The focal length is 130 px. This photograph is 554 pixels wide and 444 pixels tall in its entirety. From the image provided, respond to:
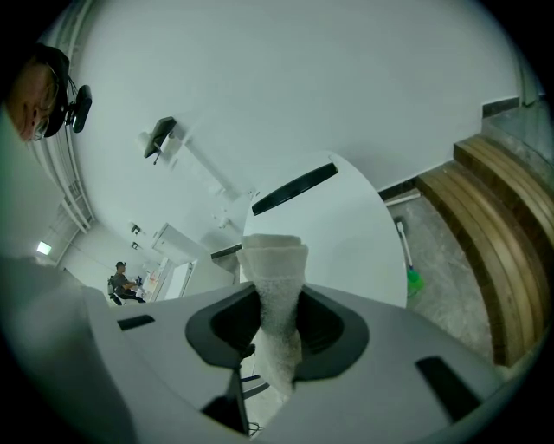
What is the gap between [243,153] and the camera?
593mm

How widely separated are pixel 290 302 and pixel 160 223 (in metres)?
1.691

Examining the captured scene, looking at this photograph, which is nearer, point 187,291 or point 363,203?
point 363,203

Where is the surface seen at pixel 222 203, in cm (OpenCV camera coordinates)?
(-39.1, -11.6, 85.6)

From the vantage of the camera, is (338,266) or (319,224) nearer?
(338,266)

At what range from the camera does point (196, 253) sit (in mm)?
842

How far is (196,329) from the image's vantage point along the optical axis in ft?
0.134

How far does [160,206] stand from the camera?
95.5 centimetres

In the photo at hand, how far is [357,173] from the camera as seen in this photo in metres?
0.281

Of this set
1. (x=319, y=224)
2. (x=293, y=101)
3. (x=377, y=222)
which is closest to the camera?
(x=377, y=222)

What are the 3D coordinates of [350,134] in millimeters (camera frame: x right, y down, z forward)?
(313, -375, 473)

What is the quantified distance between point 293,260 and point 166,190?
115.9cm

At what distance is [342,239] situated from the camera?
9.28 inches

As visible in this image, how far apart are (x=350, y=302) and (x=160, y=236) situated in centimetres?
101.4

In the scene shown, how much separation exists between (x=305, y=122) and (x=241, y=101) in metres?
0.288

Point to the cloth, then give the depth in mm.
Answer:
(275, 269), 85 mm

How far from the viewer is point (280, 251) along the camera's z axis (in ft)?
0.282

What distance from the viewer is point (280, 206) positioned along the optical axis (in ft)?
1.257
